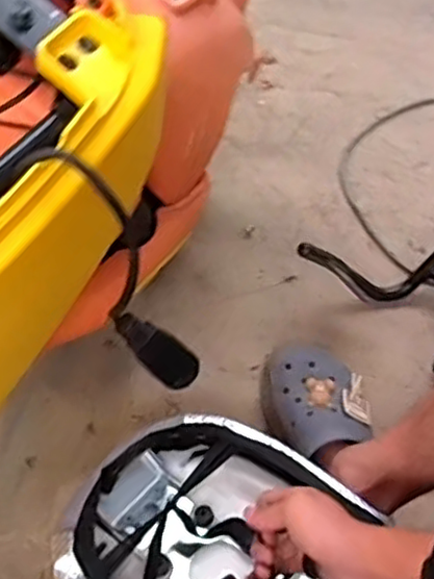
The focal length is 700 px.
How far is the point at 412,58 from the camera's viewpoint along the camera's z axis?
111.3cm

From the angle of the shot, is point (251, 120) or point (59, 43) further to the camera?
point (251, 120)

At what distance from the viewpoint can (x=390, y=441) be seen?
663 millimetres

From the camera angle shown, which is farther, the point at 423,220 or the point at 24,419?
the point at 423,220

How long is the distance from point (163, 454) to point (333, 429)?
0.187 m

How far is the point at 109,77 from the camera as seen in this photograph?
36.7 centimetres

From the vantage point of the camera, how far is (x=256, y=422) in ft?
2.754

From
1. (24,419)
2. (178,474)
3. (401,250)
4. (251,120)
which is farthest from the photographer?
(251,120)

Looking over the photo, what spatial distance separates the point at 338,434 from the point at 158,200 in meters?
0.316

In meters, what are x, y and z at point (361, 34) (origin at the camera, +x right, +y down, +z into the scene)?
(0.230, -0.404, 1.141)

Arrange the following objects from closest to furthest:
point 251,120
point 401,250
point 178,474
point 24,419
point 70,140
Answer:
1. point 70,140
2. point 178,474
3. point 24,419
4. point 401,250
5. point 251,120

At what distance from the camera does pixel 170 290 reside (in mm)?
911

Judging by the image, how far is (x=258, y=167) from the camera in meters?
1.026

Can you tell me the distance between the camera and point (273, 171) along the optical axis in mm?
1021

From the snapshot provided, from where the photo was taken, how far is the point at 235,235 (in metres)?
0.961

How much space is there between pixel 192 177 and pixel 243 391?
0.912 feet

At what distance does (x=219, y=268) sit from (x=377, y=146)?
306 mm

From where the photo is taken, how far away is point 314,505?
1.792 feet

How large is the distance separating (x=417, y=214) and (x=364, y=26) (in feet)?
1.201

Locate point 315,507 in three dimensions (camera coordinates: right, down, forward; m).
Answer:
(0.078, 0.173, 0.544)

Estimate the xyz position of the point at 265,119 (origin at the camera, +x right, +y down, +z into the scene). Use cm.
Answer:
(7.3, -25.4, 106.5)

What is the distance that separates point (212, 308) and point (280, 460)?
266 millimetres
